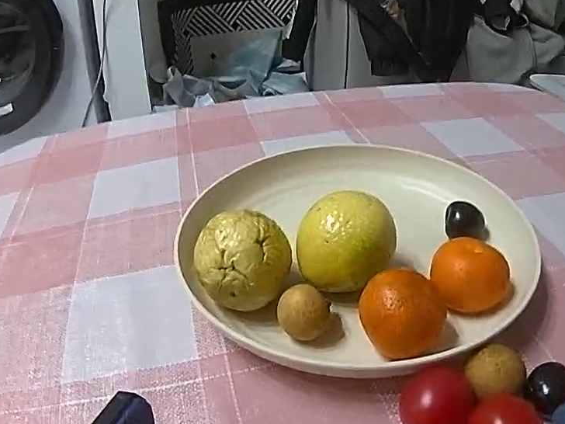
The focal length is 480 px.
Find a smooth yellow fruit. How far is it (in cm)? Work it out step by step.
Location: (345, 240)
Edges: (346, 189), (346, 294)
Apparent size = 294 - 189 = 105 px
Real size ≈ 5.1 cm
Distance = focal length · real size / apparent size = 480 · 5.1 / 105 = 23.3 cm
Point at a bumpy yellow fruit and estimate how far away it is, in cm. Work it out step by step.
Location: (242, 259)
Edges: (242, 210), (242, 313)
Apparent size = 313 - 210 = 103 px
Real size ≈ 4.8 cm
Distance = focal length · real size / apparent size = 480 · 4.8 / 103 = 22.4 cm
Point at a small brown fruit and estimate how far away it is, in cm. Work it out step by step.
Location: (304, 312)
Edges: (284, 292), (322, 334)
Apparent size = √((322 - 284)² + (334 - 292)²) = 57 px
Real size ≈ 2.6 cm
Distance = focal length · real size / apparent size = 480 · 2.6 / 57 = 21.9 cm
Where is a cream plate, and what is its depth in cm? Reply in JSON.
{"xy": [365, 161], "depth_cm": 33.1}
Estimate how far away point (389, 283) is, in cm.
20.4
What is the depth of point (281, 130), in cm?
42.3
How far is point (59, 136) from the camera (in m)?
0.426
